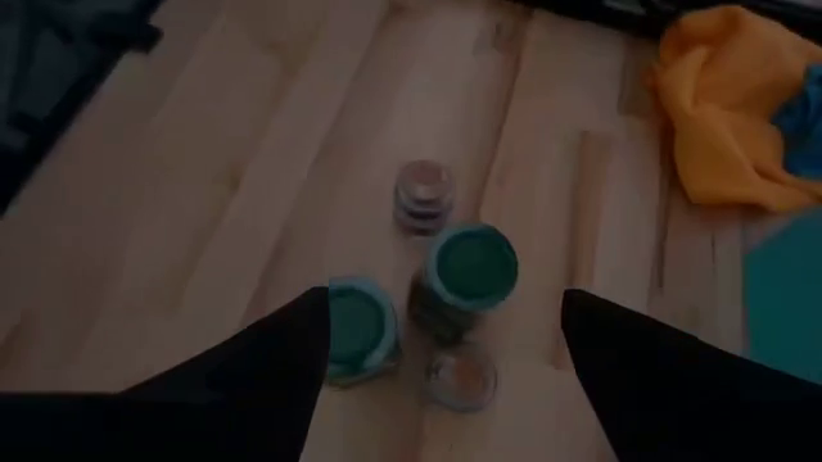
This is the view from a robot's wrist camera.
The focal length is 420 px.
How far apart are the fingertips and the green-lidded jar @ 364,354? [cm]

~8.4cm

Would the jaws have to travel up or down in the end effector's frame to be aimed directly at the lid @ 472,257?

down

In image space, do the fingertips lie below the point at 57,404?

no

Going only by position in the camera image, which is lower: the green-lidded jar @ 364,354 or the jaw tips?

the green-lidded jar @ 364,354

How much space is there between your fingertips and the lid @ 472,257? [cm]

~9.1cm

